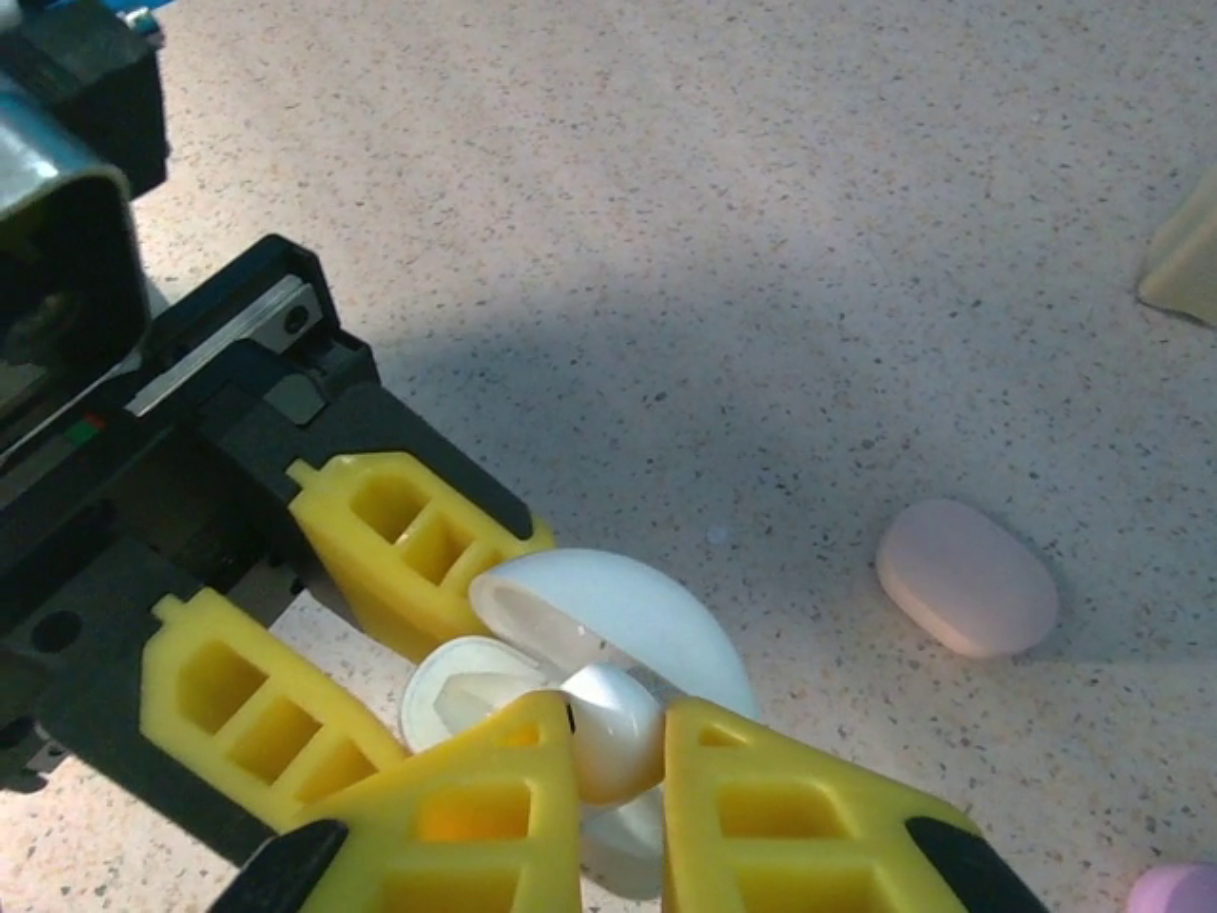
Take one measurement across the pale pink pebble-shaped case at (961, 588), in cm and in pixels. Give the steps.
Actual size: about 4.3 cm
Opposite edges: (928, 631), (1005, 531)
Apparent size = sqrt((1005 - 928)^2 + (631 - 531)^2) = 126 px
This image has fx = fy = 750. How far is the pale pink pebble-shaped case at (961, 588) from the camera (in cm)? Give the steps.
Distance from the camera = focal length * actual size / apparent size = 750 * 4.3 / 126 = 25.6 cm
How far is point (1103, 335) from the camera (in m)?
0.306
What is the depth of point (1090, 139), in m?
0.347
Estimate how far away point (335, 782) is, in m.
0.105
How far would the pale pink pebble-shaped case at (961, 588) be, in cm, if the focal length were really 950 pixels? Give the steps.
Distance from the camera = focal length * actual size / apparent size = 950 * 4.3 / 126 = 32.4 cm
